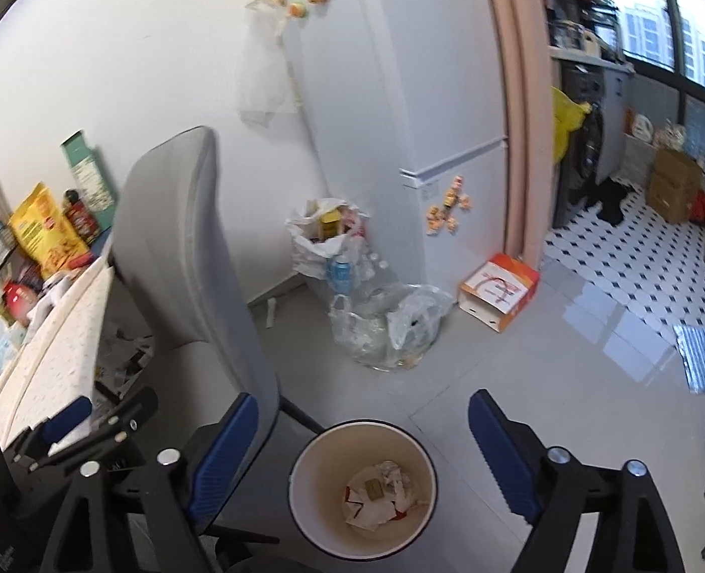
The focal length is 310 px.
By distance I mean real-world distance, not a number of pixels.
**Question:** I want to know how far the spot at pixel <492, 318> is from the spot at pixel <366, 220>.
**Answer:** 56.8 cm

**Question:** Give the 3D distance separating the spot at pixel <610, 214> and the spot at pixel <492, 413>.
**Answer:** 201.0 cm

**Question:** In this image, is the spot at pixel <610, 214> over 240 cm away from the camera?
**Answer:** No

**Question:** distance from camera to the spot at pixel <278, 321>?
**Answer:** 130.6 cm

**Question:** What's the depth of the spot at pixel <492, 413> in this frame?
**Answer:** 8.5 cm

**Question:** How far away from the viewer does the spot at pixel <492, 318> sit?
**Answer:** 100.6 cm

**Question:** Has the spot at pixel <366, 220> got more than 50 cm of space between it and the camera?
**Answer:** Yes

